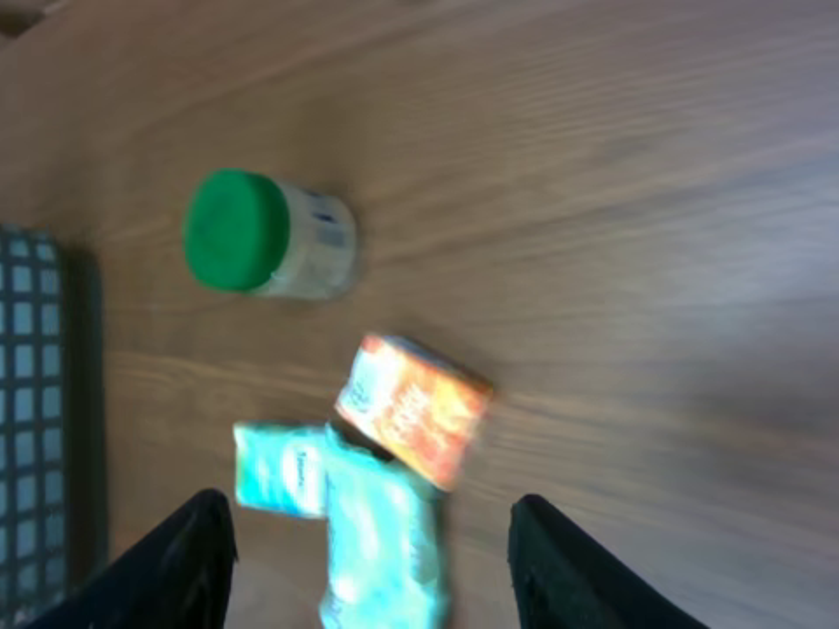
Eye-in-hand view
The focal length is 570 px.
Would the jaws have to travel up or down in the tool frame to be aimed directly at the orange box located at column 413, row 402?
down
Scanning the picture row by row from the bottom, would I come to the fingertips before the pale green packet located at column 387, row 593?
no
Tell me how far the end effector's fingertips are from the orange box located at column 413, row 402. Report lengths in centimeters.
19.9
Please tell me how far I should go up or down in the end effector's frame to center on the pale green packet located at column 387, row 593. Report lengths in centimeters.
19.1 down
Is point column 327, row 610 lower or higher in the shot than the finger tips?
lower
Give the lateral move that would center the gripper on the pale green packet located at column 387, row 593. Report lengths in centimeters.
0.5 right
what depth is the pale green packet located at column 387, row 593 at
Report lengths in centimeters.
30.2
